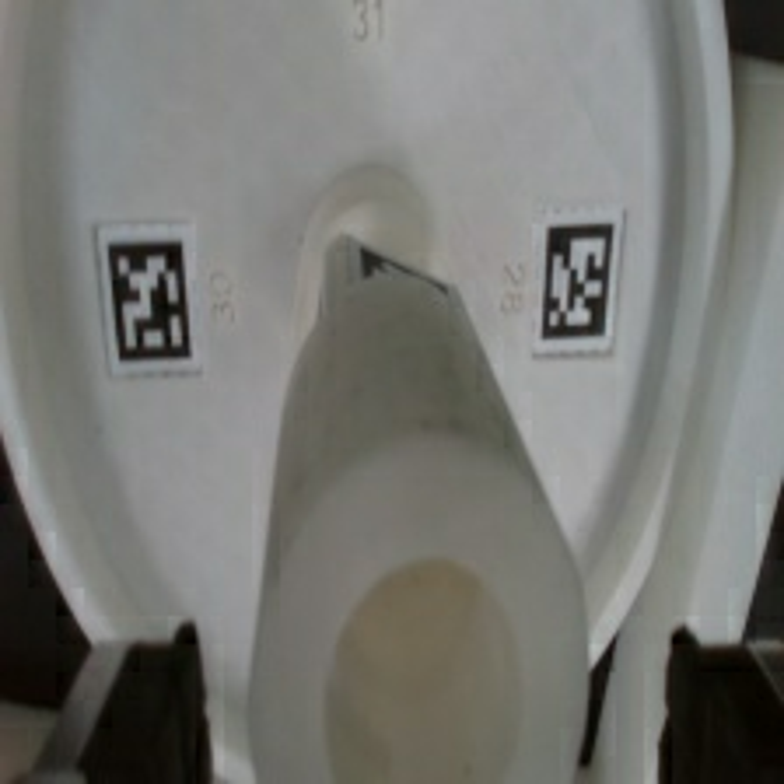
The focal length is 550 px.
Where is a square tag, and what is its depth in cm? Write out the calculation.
Pixel: (148, 271)
Edges: (104, 301), (195, 296)
Size in pixels = sqrt((195 - 104)^2 + (301 - 296)^2) = 91 px
Actual size: about 2.5 cm
Depth = focal length * actual size / size in pixels = 550 * 2.5 / 91 = 15.1 cm
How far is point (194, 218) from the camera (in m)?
0.153
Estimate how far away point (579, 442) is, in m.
0.179
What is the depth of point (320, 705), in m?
0.066
